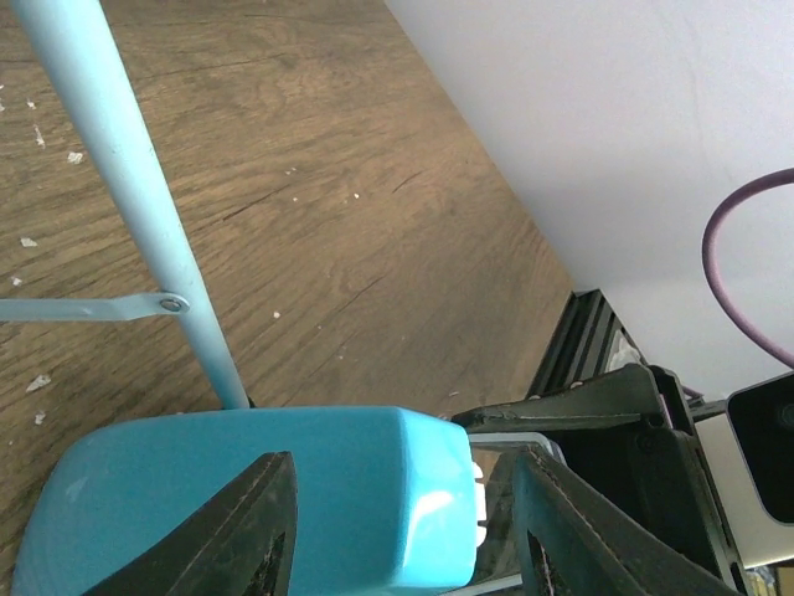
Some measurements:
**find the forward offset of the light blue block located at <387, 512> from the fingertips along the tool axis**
0.6 cm

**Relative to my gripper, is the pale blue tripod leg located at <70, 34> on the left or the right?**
Left

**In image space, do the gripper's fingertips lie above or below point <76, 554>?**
Above

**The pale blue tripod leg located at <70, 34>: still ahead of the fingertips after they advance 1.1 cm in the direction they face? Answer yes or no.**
Yes

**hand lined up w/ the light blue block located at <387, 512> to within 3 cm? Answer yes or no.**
Yes

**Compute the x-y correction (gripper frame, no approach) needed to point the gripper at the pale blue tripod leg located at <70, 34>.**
5.7 cm left; 7.8 cm up

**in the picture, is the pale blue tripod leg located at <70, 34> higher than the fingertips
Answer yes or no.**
Yes

